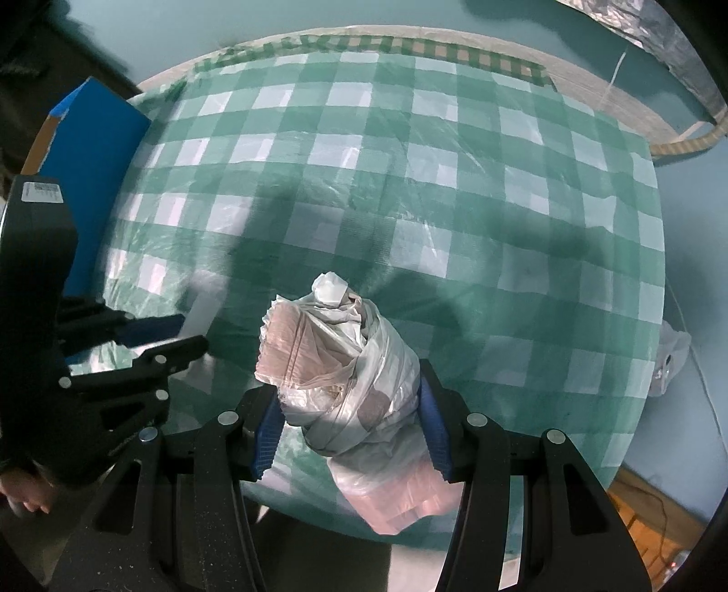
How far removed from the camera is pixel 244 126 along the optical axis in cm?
19.7

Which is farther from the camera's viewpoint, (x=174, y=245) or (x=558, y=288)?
(x=174, y=245)

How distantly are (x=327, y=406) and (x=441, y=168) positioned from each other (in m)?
0.160

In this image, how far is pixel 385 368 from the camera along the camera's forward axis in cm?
9.4

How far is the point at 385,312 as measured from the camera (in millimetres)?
167

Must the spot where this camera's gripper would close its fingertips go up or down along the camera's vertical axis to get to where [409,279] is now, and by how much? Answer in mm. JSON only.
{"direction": "up", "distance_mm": 46}

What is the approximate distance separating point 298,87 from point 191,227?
0.495 ft

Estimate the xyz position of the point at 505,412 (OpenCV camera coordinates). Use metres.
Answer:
(0.097, 0.075, 0.149)

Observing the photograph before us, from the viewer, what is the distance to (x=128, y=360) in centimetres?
19.7

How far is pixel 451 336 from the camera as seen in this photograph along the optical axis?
0.160 m

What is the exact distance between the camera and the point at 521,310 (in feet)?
0.503

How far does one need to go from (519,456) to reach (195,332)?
7.97 inches

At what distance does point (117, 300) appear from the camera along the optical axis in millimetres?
205

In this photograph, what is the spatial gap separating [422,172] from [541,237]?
9.2cm

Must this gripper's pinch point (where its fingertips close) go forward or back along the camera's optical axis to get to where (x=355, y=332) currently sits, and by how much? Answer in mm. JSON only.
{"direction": "back", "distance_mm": 32}

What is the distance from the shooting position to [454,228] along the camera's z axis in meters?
0.164

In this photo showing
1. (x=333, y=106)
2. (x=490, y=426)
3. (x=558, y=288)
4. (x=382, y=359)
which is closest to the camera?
(x=490, y=426)

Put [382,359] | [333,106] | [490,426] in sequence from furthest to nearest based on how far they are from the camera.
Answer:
[333,106] > [382,359] > [490,426]

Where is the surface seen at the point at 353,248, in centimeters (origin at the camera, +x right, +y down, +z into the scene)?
(0.0, -2.9, 17.4)

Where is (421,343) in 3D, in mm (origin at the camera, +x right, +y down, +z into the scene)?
(40, 29, 162)

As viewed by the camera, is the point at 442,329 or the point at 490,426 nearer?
the point at 490,426

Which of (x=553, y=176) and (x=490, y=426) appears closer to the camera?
(x=490, y=426)

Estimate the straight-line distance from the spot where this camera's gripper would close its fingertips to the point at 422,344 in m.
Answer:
0.052

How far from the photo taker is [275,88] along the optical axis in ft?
0.645

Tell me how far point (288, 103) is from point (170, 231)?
14.7cm

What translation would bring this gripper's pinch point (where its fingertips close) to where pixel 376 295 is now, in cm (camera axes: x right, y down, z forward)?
(1.3, -3.6, 4.0)

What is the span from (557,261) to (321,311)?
15.9 cm
